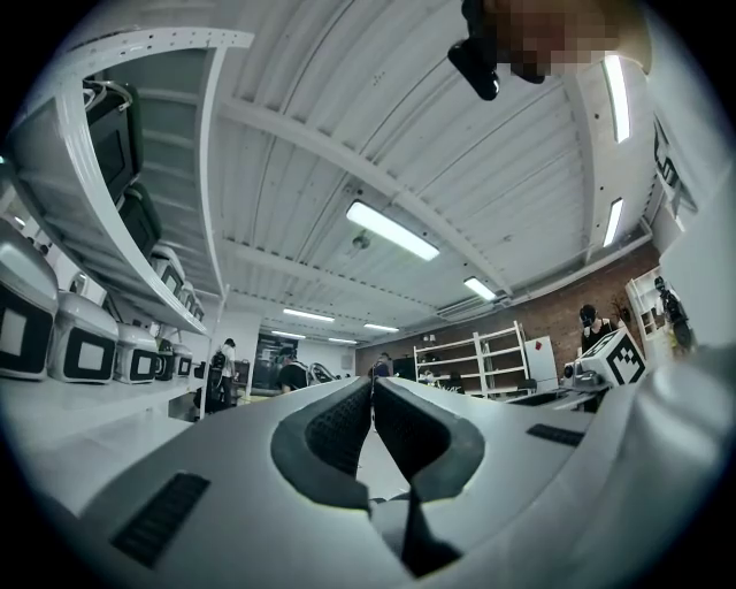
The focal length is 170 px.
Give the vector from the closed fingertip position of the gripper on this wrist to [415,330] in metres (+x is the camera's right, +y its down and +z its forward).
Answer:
(1.337, 1.102, 4.841)

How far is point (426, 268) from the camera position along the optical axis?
116.00 inches

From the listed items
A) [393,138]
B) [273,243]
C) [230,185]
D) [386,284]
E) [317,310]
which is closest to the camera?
[393,138]

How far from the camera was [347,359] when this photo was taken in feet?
16.318

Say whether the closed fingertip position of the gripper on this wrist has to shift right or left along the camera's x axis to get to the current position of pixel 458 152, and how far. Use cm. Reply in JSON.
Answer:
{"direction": "right", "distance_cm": 80.0}

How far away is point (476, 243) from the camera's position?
2.329m

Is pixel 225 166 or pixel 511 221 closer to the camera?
pixel 225 166

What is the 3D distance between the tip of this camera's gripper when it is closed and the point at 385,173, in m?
1.809

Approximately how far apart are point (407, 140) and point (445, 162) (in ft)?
1.401

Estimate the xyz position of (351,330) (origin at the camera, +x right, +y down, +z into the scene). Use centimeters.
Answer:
(-52.8, 111.3, 483.2)

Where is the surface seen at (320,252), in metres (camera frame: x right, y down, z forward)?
(-0.766, -0.603, 2.590)

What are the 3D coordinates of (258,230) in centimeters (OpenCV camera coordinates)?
(-156.6, -85.5, 212.1)

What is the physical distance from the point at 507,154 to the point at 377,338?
4.867m

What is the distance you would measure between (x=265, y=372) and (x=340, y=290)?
3.602m

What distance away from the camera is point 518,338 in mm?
3203

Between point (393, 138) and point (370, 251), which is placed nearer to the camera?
point (393, 138)

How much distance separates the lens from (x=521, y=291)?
340.1 cm

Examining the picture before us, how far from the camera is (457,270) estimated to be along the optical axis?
2.998 metres

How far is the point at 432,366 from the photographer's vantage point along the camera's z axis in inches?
178.02

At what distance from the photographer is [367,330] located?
4.851 m

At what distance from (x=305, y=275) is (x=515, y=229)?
3.349 meters

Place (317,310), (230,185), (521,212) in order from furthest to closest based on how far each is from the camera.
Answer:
(317,310), (521,212), (230,185)

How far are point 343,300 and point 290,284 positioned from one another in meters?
1.266

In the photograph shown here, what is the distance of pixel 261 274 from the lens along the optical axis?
10.156ft

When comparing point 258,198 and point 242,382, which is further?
point 242,382

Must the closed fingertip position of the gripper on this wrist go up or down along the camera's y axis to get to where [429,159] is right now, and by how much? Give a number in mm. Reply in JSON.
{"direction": "up", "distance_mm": 1285}

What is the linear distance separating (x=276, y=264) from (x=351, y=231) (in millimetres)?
1351
